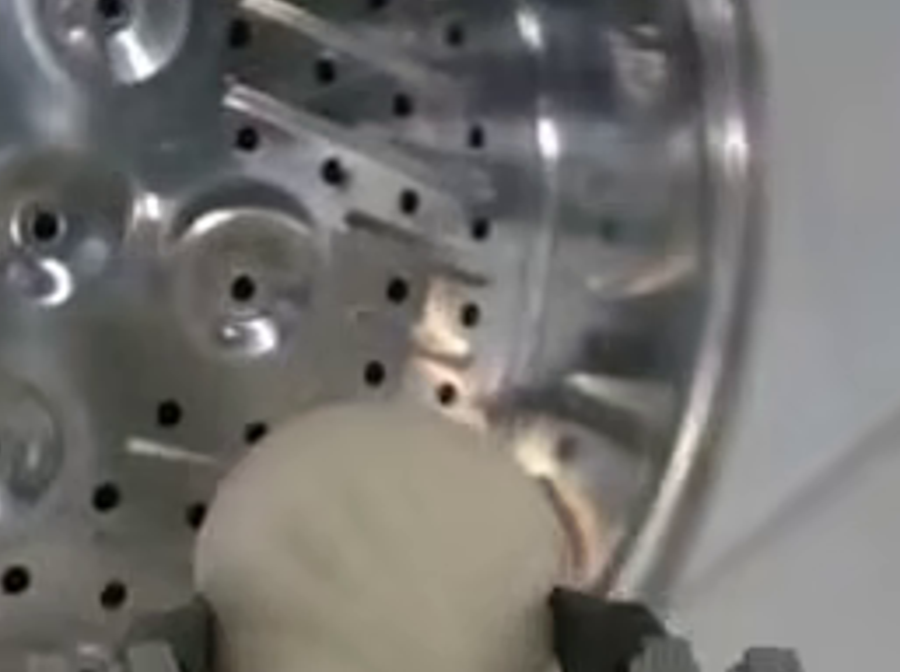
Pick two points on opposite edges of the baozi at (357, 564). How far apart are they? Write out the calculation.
True size ≈ 7.5 cm
Edge pixels: (194, 567), (568, 561)
Size in the image = √((568 − 194)² + (567 − 561)²) = 374 px
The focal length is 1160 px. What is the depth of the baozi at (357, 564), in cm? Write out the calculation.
Depth = focal length × true size / size in the image = 1160 × 7.5 / 374 = 23.3 cm
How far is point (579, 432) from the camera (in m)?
0.301
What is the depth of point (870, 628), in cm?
53.3
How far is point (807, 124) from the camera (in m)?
0.581
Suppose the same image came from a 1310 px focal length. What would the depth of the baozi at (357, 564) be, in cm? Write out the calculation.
Depth = focal length × true size / size in the image = 1310 × 7.5 / 374 = 26.3 cm
